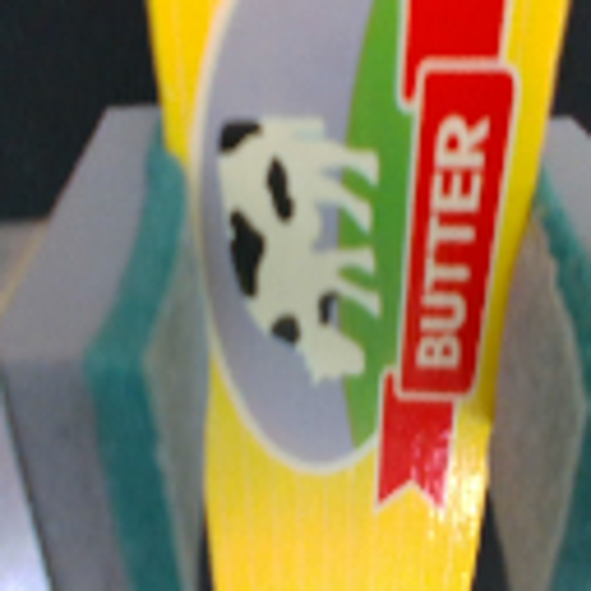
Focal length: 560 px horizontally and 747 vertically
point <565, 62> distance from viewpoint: 13.5cm
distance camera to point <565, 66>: 13.5cm
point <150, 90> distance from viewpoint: 13.2cm
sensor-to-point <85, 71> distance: 13.1cm
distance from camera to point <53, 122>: 13.4cm
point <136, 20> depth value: 12.7cm
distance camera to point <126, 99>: 13.3cm
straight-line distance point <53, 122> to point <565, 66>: 12.2cm
